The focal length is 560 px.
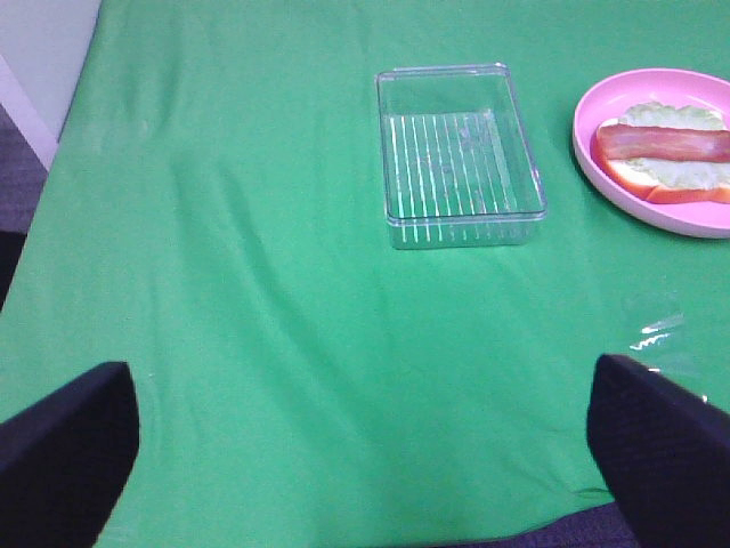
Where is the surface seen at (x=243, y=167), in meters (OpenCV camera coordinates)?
(-0.118, -0.081, 0.558)

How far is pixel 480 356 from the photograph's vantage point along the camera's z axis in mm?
441

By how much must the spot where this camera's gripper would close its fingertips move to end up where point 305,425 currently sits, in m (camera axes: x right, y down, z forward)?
(-0.042, 0.097, 0.290)

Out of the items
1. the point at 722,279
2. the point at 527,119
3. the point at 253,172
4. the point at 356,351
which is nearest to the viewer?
the point at 356,351

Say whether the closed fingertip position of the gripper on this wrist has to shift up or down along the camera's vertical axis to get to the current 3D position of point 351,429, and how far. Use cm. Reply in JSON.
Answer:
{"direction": "down", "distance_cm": 9.9}

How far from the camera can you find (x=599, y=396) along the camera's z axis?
0.12 m

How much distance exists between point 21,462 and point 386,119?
0.54 meters

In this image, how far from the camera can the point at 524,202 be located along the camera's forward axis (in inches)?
20.09

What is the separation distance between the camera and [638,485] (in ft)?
0.34

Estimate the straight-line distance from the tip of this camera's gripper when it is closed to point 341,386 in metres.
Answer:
0.32

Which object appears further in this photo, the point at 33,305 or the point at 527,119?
the point at 527,119

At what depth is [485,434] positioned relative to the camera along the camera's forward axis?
0.41m

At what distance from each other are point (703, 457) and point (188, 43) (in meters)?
0.69

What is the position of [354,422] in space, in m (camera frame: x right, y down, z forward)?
(-0.006, 0.127, 0.412)

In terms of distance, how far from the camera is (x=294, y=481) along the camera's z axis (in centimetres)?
39.0

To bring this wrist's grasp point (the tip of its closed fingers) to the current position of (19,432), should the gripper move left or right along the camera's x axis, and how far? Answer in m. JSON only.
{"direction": "left", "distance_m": 0.053}

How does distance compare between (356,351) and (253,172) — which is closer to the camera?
(356,351)

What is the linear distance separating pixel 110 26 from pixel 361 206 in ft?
1.35

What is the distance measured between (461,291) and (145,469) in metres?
0.27

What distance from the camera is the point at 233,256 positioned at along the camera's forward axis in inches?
19.54

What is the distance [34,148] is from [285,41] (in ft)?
0.97

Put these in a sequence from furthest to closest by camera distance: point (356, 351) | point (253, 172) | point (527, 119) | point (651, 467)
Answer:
point (527, 119) > point (253, 172) > point (356, 351) > point (651, 467)

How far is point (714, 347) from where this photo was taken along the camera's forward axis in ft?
1.45

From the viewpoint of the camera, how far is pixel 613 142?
1.742ft

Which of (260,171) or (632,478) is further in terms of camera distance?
(260,171)

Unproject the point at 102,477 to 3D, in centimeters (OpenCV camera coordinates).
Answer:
(-4.8, 4.2, 10.5)

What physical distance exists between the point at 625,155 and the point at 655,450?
48.0cm
